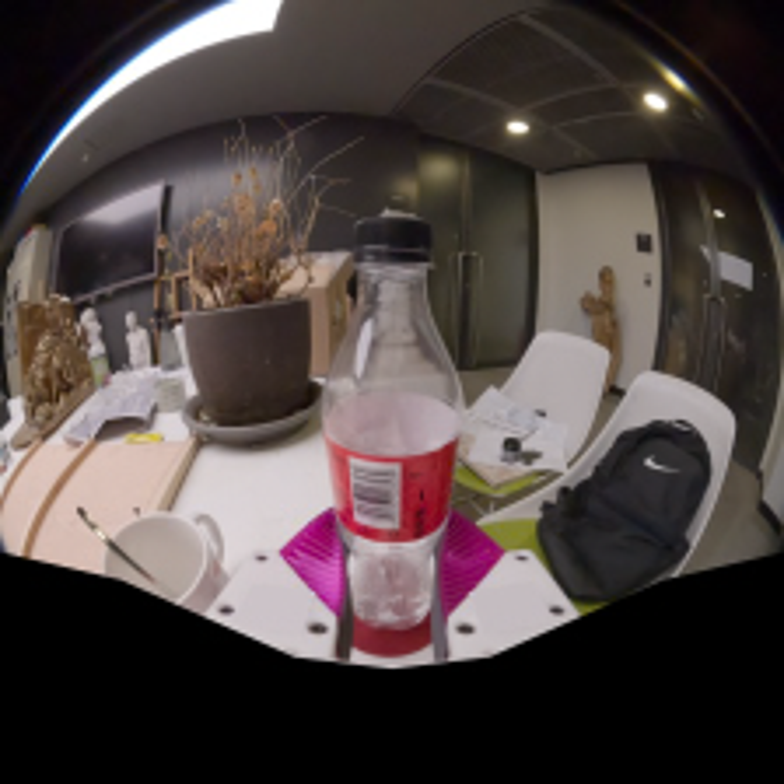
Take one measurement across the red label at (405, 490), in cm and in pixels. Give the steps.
True size ≈ 4.3 cm
Edge pixels: (332, 489), (448, 492)
Size in pixels = √((448 − 332)² + (492 − 489)²) = 116 px
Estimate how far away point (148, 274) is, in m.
1.681
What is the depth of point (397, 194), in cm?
233.3
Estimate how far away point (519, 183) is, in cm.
288.7
